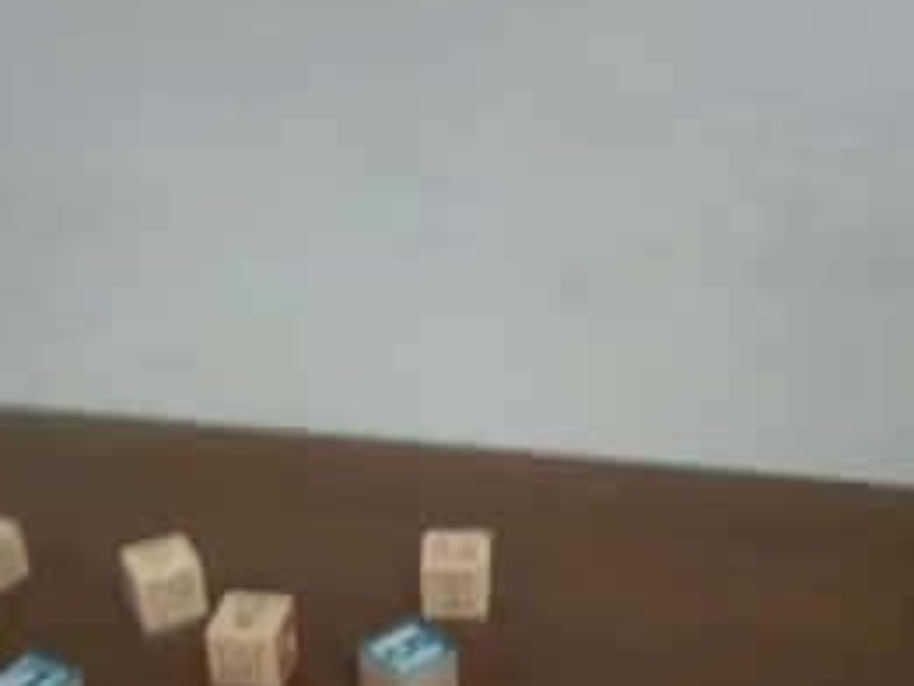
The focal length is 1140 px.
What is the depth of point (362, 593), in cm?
54.5
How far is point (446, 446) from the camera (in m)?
0.669
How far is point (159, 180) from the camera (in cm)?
63.1
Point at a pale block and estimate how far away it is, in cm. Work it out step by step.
Location: (253, 624)
Edges: (208, 642), (295, 642)
Apparent span = 295 - 208 = 87 px
True span: about 3.6 cm
Depth = focal length * true span / apparent span = 1140 * 3.6 / 87 = 47.2 cm
